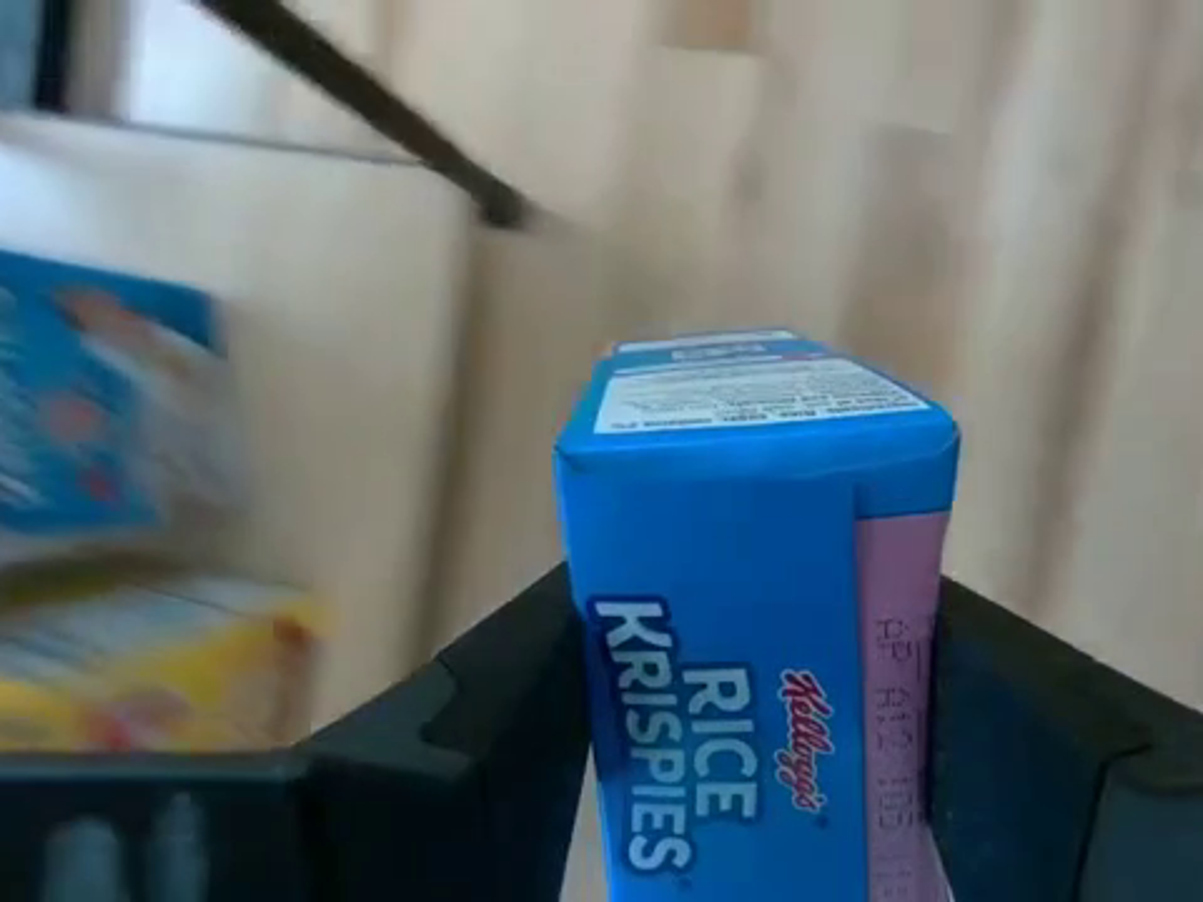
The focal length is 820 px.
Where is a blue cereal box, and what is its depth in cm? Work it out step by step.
Position in the image: (758, 462)
Edges: (585, 616), (933, 616)
Size in the image = 933 - 585 = 348 px
Real size ≈ 3.5 cm
Distance from the camera = focal length × real size / size in the image = 820 × 3.5 / 348 = 8.2 cm
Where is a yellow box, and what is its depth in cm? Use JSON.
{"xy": [129, 662], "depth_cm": 19.2}
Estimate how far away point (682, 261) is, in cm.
28.9
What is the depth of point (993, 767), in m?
0.076
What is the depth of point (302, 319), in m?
0.266
